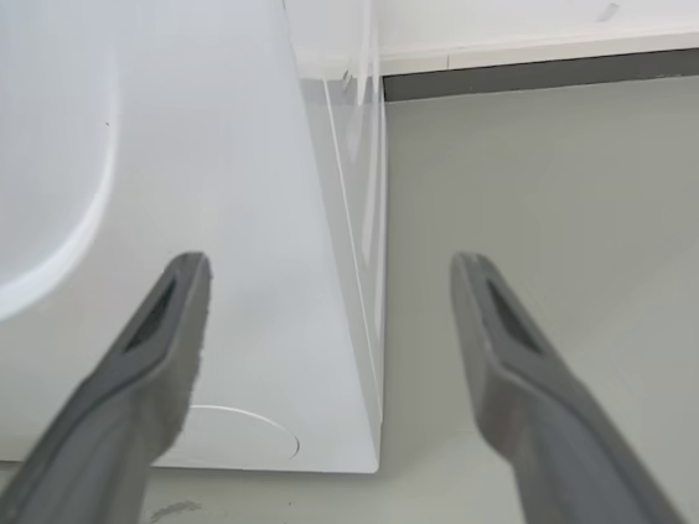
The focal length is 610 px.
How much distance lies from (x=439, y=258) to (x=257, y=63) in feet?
1.60

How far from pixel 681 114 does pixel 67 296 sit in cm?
78.6

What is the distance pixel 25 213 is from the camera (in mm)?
330

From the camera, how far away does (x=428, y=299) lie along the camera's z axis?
659 mm

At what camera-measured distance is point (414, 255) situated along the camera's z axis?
0.70 metres

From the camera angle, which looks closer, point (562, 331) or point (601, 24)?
point (562, 331)

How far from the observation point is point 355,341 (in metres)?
0.38

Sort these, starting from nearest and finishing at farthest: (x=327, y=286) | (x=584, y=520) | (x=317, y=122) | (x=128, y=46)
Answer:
(x=584, y=520), (x=128, y=46), (x=317, y=122), (x=327, y=286)

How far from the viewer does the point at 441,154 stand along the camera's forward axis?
826 mm

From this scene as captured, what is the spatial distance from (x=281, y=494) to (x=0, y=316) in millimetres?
283

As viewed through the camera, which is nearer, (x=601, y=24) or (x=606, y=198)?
(x=606, y=198)

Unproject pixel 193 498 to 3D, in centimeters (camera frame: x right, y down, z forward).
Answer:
(-13.9, 21.0, 54.1)

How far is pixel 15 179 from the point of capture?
1.025ft

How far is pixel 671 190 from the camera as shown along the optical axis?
2.359ft

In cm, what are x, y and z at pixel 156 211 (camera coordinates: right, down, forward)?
(-9.5, -2.5, 29.2)

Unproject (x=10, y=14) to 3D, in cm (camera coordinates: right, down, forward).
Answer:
(-14.3, -10.5, 24.2)

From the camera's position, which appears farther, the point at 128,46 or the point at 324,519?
the point at 324,519

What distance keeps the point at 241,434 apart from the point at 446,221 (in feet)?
1.25

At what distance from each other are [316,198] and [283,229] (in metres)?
0.03

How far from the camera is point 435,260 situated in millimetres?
694

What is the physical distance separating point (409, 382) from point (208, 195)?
364 millimetres

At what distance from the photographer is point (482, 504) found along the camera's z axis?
50.7cm

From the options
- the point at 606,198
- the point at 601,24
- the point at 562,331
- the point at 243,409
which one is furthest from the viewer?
the point at 601,24
